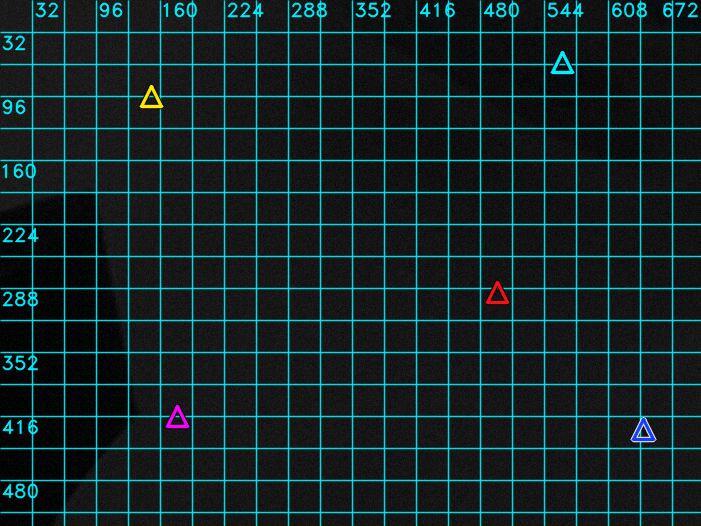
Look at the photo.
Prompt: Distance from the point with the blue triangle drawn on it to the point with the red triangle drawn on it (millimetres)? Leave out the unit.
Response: 31

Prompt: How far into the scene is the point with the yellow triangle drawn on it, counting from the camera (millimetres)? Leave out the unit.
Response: 167

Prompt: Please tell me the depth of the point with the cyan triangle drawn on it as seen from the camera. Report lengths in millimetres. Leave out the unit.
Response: 136

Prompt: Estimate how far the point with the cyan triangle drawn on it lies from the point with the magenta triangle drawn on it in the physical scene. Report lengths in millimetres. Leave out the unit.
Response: 76

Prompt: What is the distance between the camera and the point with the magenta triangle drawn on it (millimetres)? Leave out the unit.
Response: 137

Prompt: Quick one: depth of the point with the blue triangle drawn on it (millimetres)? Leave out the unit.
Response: 131

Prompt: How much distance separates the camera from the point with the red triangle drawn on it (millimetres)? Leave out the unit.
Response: 144

